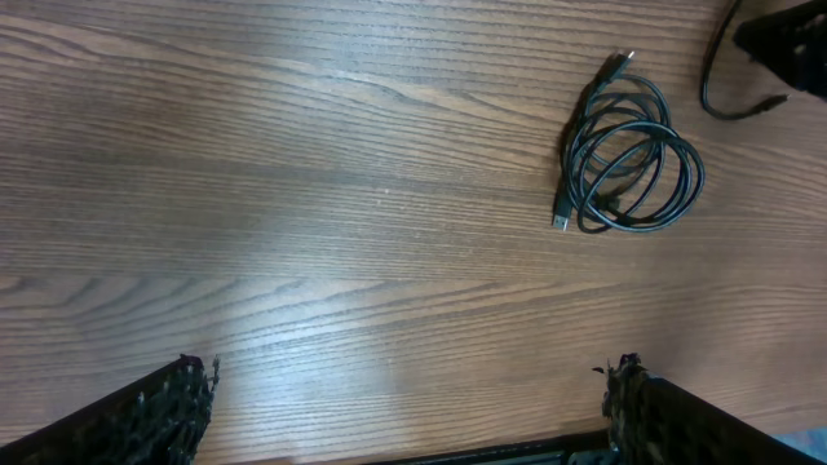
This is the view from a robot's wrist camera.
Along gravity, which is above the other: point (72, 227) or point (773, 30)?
Point (773, 30)

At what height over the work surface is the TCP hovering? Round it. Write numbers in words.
Twenty-five centimetres

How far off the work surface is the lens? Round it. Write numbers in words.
Thirty-two centimetres

